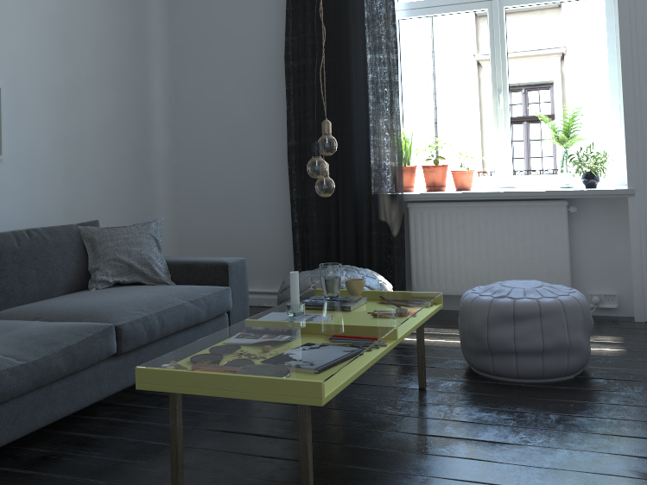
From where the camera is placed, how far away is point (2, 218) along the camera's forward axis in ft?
13.5

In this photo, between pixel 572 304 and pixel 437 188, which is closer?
pixel 572 304

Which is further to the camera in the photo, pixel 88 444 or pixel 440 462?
pixel 88 444

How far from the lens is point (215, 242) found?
18.2 feet

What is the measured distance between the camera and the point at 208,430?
300 centimetres

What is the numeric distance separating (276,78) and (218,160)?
74cm

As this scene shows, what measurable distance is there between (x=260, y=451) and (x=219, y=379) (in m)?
0.63

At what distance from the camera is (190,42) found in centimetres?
546

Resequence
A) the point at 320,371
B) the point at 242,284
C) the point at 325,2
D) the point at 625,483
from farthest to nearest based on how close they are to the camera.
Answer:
the point at 320,371
the point at 325,2
the point at 242,284
the point at 625,483

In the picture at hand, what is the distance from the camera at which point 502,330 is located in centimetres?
342

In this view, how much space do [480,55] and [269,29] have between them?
1.49 m

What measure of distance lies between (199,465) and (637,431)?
5.01 ft

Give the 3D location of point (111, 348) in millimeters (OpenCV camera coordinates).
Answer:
(-845, 415, 3133)

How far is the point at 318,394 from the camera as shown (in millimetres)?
2120

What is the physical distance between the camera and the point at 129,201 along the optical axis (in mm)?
5134

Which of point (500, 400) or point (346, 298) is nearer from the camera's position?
point (500, 400)

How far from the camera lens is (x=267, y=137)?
5.31 metres

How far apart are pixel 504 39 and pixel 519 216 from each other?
1.27 metres

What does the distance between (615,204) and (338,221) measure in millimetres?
1717

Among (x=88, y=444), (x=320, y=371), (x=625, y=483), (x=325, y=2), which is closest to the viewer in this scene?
(x=625, y=483)

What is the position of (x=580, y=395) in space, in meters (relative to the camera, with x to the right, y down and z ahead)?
(1.05, 0.62, 3.23)

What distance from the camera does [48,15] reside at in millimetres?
4348

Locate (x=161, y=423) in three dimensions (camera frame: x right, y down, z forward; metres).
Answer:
(-0.63, 0.69, 3.09)
